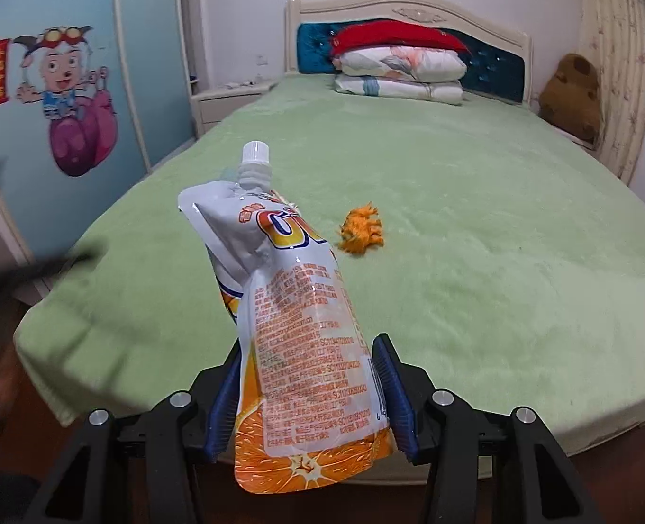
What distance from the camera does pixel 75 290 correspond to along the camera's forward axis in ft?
0.989

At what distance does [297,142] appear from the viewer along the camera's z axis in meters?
0.643

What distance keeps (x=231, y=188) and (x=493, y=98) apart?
2204 mm

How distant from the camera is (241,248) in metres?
0.119

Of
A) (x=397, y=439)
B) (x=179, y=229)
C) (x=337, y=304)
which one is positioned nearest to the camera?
(x=397, y=439)

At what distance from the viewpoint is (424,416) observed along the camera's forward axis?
0.067 meters

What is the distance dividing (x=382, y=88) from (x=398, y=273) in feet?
4.262

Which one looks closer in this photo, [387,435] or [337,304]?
[387,435]

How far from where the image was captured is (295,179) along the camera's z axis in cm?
48.7

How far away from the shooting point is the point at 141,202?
0.447 m

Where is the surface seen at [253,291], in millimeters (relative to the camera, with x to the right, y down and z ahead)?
(-26, 11, 109)

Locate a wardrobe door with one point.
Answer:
(59, 104)

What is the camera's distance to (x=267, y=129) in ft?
2.444

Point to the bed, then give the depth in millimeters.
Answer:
(500, 237), 365 millimeters

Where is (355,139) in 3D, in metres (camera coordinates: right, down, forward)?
(0.082, -0.299, 0.666)

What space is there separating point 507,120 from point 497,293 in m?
1.320

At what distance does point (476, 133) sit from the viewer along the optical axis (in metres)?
0.806

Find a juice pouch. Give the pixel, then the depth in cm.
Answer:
(296, 332), 9.2 cm

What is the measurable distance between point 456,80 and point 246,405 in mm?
1691

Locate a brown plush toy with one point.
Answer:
(571,95)

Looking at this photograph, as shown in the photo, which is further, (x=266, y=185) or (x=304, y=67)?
(x=304, y=67)

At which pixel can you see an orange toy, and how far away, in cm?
(362, 233), 33.3 cm
